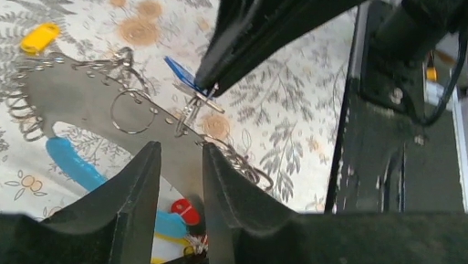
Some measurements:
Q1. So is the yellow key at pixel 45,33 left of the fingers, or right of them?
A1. left

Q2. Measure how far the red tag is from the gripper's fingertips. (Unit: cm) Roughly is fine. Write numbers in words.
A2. fourteen centimetres

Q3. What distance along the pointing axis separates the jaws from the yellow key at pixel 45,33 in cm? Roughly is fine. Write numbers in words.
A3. twenty centimetres

